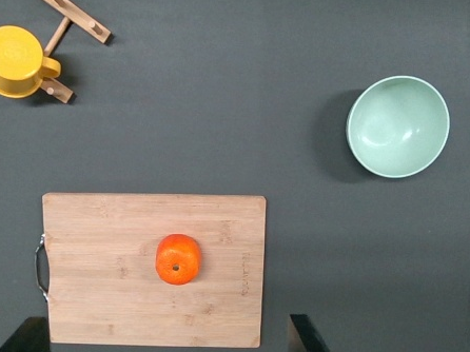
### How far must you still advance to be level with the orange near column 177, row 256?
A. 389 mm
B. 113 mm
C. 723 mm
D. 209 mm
A

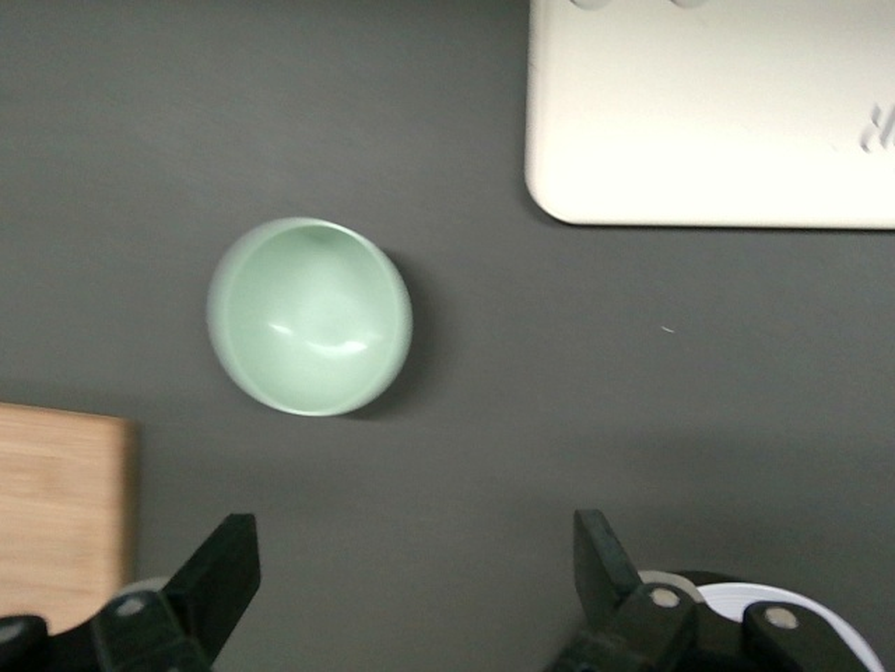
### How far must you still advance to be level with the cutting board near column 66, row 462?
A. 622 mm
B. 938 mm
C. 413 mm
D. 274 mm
D

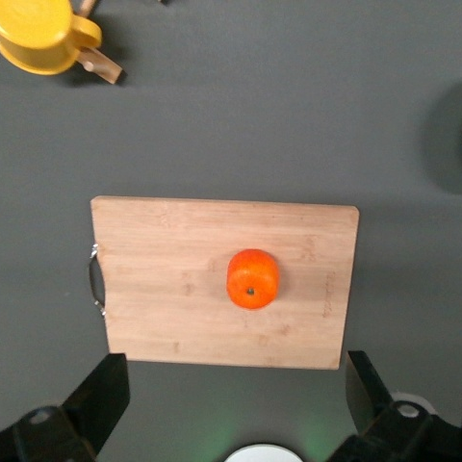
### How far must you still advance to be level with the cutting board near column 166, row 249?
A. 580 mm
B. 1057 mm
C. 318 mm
C

